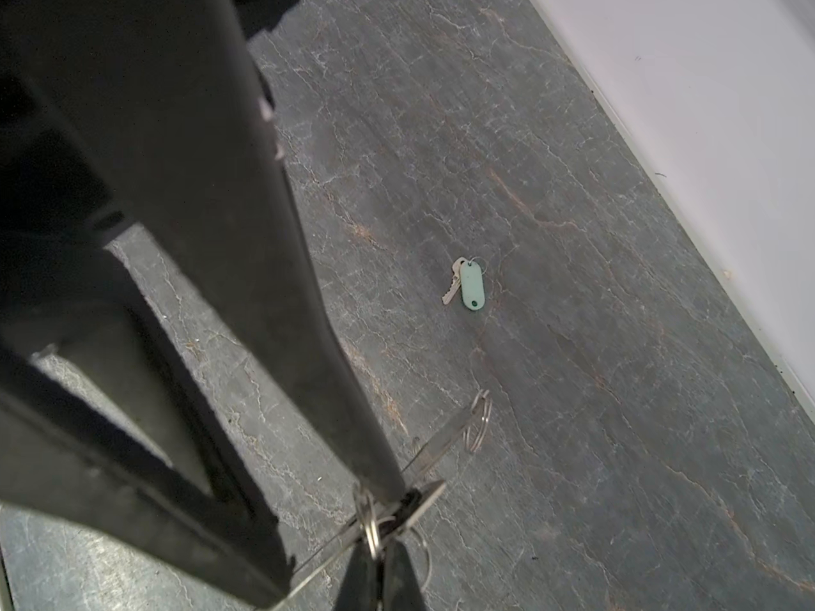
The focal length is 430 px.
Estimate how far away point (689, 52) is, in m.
0.465
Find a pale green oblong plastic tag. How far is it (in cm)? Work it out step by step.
Location: (473, 277)
Edges: (468, 260), (475, 310)
Size in pixels = √((475 − 468)² + (310 − 260)²) = 50 px
True size ≈ 4.8 cm
Depth = focal length × true size / size in pixels = 430 × 4.8 / 50 = 41.3 cm
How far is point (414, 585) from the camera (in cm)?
8.2
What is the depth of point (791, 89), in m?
0.405
